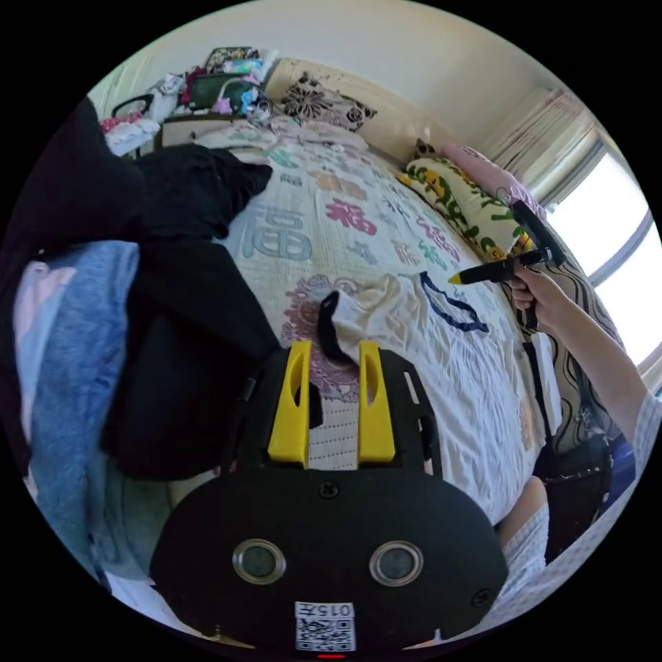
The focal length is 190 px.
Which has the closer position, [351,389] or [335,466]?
[335,466]

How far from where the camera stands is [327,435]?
0.628ft

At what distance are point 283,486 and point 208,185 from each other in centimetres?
34.1

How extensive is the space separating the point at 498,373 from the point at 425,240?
454 millimetres

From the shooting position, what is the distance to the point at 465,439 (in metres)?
0.263

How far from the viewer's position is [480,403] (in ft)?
1.036

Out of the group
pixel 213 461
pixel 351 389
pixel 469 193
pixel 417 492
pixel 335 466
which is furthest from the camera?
pixel 469 193

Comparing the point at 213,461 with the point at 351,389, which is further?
the point at 351,389

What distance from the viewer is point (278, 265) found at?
0.857 ft

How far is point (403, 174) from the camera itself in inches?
36.82

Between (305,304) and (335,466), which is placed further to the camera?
(305,304)

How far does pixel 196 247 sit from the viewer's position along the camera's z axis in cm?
14.5

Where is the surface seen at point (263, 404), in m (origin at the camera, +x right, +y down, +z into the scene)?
(-0.031, 0.029, 0.077)

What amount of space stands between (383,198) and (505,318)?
73.4 centimetres

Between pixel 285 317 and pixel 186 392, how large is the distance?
0.466ft

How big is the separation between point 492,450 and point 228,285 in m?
0.517

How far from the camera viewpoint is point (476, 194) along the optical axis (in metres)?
0.785

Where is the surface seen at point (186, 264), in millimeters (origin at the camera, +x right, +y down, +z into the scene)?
(-128, -63, 131)

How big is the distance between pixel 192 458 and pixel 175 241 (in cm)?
19.7

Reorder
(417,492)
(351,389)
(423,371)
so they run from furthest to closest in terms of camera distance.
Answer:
(423,371) > (351,389) > (417,492)

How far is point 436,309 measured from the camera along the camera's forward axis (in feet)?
1.220

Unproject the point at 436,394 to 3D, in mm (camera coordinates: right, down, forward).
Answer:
(161, 91, 276)

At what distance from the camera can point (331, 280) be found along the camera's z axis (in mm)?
288
